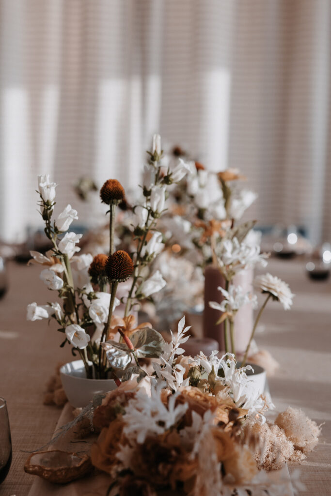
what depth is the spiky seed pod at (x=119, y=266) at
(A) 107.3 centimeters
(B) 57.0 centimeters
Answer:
A
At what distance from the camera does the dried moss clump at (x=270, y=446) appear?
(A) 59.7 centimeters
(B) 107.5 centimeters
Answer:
B
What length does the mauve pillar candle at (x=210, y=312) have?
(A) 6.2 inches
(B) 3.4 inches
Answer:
A
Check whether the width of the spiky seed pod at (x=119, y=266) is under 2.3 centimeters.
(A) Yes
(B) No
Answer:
B
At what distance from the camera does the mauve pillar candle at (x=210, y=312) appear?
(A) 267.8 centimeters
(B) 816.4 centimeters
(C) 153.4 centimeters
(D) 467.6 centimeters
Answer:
C
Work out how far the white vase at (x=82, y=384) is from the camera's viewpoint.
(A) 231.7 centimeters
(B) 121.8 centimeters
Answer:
B
